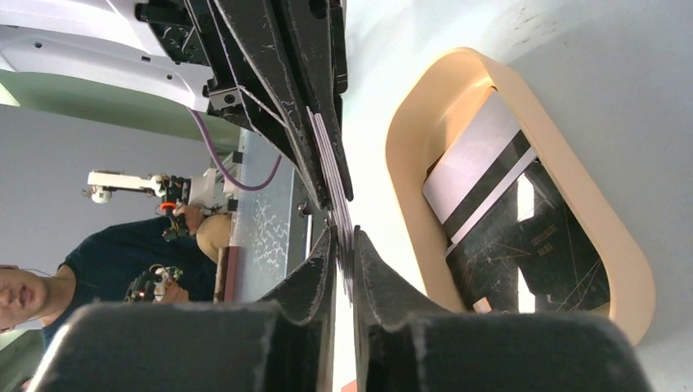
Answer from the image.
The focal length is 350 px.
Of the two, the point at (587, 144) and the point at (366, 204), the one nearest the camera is the point at (587, 144).
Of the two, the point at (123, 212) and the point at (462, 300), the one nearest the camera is the point at (462, 300).
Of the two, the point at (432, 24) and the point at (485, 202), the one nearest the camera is the point at (485, 202).
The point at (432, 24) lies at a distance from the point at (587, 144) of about 0.18 meters.
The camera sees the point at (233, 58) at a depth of 0.17 meters.
